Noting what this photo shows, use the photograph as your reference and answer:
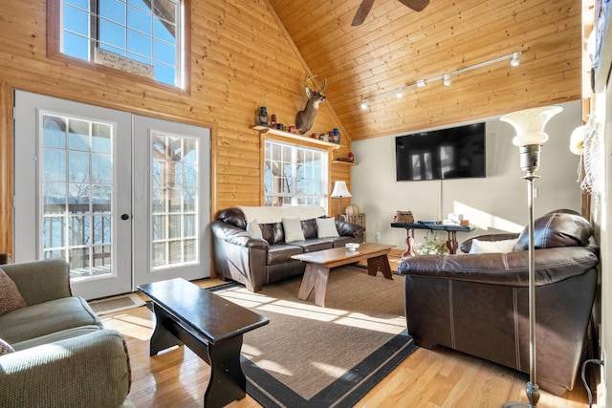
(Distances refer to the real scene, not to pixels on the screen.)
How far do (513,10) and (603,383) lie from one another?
4029 millimetres

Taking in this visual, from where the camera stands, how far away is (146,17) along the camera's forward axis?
359cm

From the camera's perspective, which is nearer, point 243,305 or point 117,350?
point 117,350

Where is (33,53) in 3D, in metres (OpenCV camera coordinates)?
(-2.56, -1.42, 2.75)

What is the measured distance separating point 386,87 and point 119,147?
4.17 meters

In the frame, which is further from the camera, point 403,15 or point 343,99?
point 343,99

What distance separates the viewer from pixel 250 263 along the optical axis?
3.33 meters

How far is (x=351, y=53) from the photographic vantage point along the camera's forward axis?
4883mm

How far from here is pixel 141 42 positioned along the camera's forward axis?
353 cm

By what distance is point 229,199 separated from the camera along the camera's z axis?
14.1 ft

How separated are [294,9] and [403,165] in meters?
3.25

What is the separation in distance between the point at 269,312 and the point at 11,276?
1840 millimetres

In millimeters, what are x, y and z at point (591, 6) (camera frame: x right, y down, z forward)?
(2136, -1482, 2186)

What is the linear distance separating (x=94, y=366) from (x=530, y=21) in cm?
510

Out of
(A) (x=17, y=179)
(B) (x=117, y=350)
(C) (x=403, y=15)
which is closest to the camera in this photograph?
(B) (x=117, y=350)

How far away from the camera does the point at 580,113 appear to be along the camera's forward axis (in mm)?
3959

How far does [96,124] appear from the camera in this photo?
10.2 feet

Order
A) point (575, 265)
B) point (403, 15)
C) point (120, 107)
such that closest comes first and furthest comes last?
1. point (575, 265)
2. point (120, 107)
3. point (403, 15)

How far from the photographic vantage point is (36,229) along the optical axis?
9.06ft

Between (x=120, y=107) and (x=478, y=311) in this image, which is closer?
(x=478, y=311)

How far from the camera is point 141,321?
2.57m

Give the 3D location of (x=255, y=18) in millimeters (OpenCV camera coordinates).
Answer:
(-789, -2916, 4590)

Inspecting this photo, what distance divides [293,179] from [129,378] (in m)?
4.56
